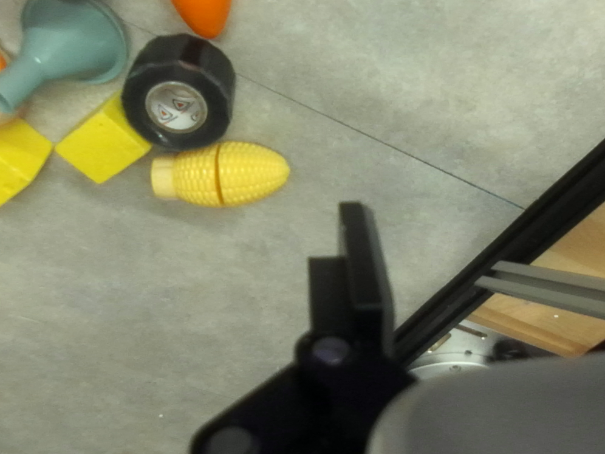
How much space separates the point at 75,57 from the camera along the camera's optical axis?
326 millimetres

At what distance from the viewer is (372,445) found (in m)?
0.077

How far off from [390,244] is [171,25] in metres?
0.202

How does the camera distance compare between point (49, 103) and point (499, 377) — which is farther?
point (49, 103)

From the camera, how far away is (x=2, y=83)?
30.8cm

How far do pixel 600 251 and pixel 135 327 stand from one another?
346 millimetres

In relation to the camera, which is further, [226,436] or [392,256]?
[392,256]

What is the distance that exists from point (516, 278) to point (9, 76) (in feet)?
1.011

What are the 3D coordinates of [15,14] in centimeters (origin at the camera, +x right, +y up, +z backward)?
(-14.6, 10.8, -33.3)

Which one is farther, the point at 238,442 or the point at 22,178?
the point at 22,178

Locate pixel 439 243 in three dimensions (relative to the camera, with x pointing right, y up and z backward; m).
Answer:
(0.092, -0.011, -0.439)

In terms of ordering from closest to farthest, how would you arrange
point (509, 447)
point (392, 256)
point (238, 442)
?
point (509, 447) < point (238, 442) < point (392, 256)

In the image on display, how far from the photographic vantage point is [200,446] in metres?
0.096

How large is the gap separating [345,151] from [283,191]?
0.164 ft

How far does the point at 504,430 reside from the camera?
0.073 metres

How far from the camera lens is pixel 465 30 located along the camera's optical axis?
0.330 m

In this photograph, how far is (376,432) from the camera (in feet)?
0.259

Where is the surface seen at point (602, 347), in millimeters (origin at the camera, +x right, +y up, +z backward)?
(229, -92, -496)

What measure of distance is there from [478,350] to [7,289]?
0.363 m

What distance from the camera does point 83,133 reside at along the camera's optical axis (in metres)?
0.348

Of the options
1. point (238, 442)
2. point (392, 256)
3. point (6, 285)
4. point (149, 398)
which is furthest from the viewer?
point (149, 398)

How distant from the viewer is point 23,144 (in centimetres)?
37.5

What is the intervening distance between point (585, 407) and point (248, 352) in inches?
18.70
